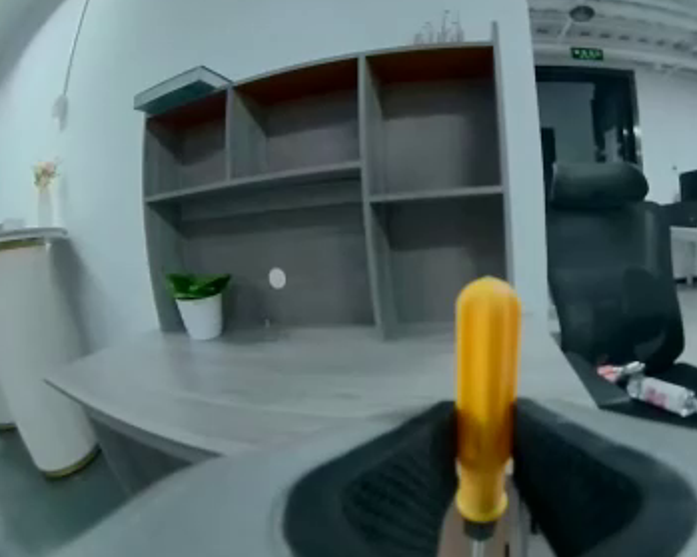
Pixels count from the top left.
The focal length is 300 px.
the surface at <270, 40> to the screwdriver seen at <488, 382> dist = 89.1 cm
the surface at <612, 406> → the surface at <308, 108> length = 85.1 cm
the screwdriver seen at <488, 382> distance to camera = 8.4 cm
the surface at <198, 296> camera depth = 70.1 cm
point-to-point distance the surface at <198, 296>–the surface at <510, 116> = 77.2 cm
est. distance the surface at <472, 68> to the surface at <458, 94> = 6.5 cm
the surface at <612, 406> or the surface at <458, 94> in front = The surface at <612, 406>
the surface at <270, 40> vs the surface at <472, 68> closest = The surface at <472, 68>
